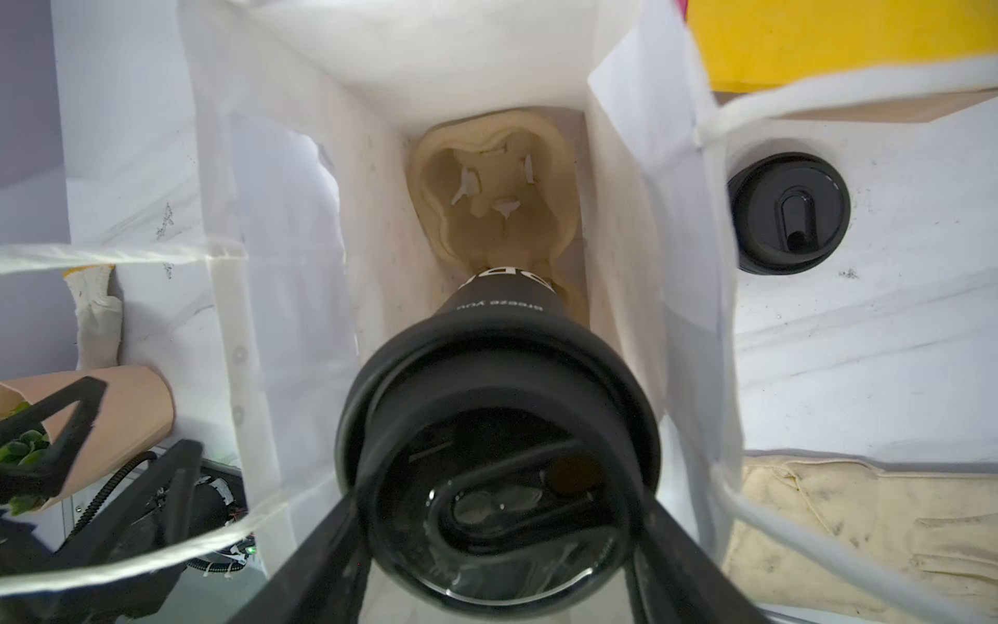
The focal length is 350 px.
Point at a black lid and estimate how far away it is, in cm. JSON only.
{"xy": [788, 196], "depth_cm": 26.6}
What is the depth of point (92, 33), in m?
0.438
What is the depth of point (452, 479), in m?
0.078
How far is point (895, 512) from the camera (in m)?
0.291
